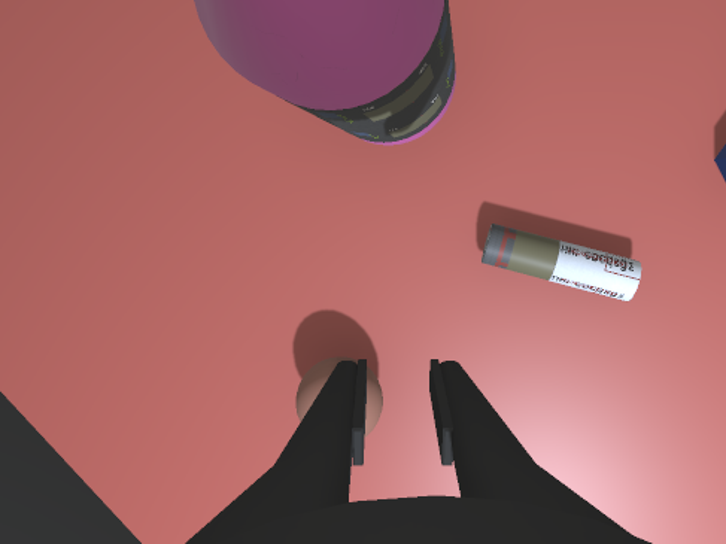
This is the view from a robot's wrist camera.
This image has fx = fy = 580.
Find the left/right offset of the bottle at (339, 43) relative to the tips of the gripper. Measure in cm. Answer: left: 1.3 centimeters
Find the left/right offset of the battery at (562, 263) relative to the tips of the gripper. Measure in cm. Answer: right: 7.3 centimeters
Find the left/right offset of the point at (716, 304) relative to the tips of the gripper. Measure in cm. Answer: right: 14.3 centimeters
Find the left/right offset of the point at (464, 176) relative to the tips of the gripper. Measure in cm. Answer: right: 3.4 centimeters
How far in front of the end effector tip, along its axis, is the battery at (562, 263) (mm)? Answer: 99 millimeters
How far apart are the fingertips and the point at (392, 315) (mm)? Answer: 128 millimeters
